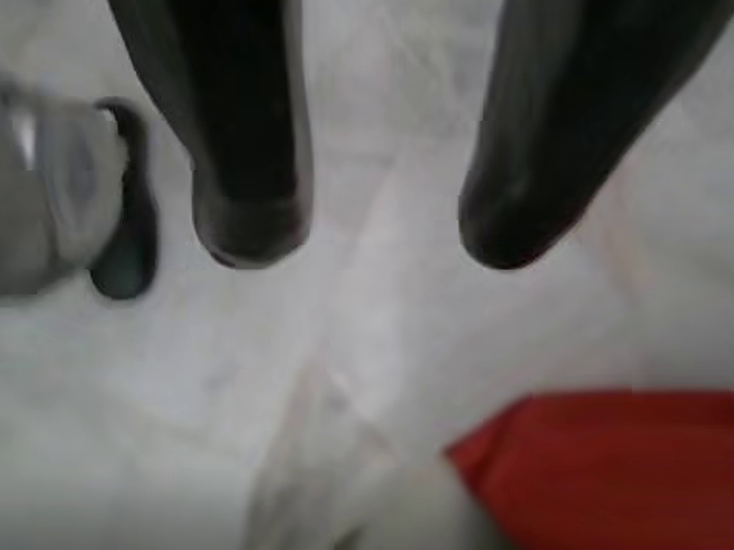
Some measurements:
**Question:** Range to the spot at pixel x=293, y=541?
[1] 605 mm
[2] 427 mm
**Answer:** 1

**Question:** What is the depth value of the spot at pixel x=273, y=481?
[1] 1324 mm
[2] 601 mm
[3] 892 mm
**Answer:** 2

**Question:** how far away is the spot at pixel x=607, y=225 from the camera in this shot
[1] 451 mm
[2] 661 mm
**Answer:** 2

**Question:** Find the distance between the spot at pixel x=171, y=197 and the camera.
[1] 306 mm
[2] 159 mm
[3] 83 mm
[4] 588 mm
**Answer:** 4

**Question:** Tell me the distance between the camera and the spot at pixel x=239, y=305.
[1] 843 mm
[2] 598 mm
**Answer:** 2

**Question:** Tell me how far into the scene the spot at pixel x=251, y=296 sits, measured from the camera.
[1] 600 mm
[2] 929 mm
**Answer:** 1

